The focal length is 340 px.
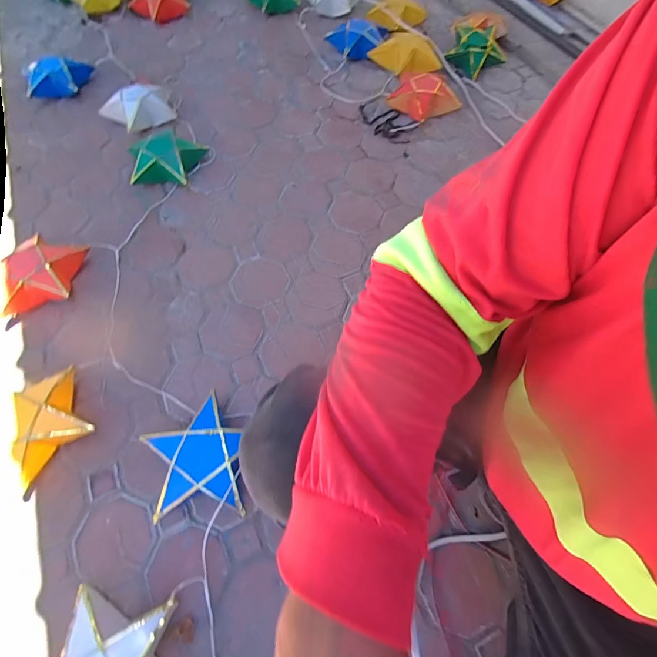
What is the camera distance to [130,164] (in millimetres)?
1085

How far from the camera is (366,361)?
21.6cm

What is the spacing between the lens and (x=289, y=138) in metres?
1.16

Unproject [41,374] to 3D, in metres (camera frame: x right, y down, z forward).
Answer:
(-0.709, 0.114, 0.836)

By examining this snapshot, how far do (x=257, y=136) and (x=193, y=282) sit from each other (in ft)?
1.91

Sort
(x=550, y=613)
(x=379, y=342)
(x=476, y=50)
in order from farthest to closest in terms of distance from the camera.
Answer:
(x=476, y=50)
(x=550, y=613)
(x=379, y=342)

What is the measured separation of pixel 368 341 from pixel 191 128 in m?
1.33

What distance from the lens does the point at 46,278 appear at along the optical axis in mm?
826

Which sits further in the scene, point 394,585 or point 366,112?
point 366,112

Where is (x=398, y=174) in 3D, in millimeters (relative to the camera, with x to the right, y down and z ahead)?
(229, -507, 1112)

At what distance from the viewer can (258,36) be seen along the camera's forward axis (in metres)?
1.41

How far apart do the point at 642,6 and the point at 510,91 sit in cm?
152.1

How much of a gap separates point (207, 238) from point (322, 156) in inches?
18.90

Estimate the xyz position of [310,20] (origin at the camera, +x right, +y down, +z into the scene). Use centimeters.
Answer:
(-7.8, -133.6, 147.0)

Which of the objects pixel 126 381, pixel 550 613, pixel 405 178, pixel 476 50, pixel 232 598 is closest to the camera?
pixel 550 613

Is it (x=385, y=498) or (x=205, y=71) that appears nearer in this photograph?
(x=385, y=498)

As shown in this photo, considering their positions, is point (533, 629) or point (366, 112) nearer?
point (533, 629)

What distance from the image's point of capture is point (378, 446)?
0.600 ft

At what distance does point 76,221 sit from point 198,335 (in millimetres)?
553

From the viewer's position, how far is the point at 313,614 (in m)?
0.14

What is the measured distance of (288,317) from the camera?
0.91 metres

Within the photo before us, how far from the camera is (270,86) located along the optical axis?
1.29 meters

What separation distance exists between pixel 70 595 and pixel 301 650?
2.617 feet
